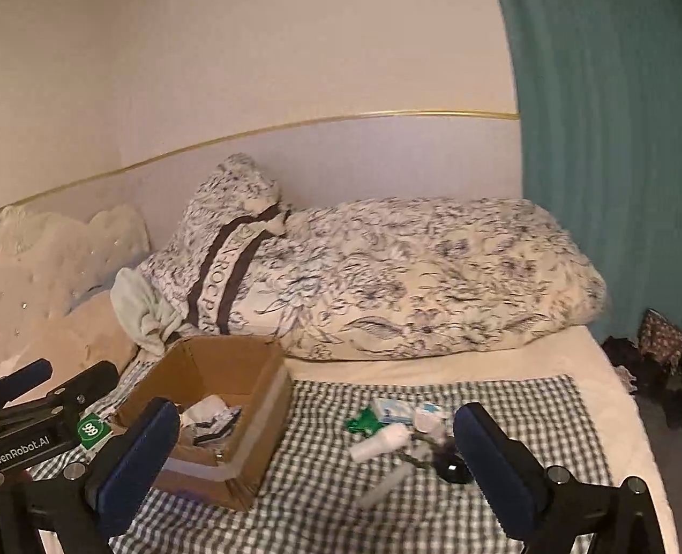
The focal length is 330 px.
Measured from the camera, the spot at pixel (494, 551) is 11 inches away.
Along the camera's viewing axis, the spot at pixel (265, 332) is 29 inches out.
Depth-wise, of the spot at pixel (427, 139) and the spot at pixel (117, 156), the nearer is the spot at pixel (427, 139).
